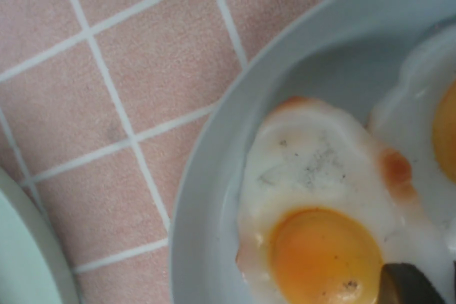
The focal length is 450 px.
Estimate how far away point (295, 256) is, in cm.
13.2
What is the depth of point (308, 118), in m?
0.125
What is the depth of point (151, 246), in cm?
17.3
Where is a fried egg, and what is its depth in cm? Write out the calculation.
Location: (332, 219)
Endpoints: (241, 271), (415, 191)
Span in pixels = sqrt((415 - 241)^2 + (271 - 191)^2) = 192 px
True span: about 5.8 cm
Depth = focal length * true span / span in pixels = 450 * 5.8 / 192 = 13.6 cm
